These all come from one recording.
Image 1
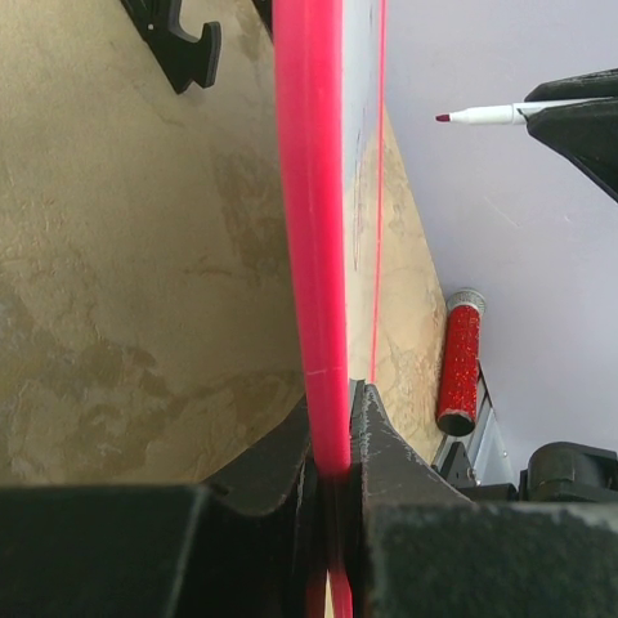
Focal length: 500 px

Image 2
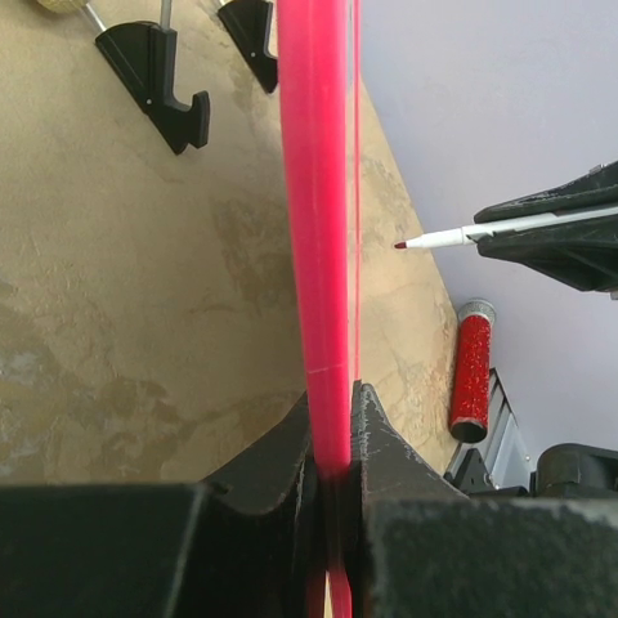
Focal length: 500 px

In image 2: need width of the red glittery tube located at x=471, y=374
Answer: 3.9cm
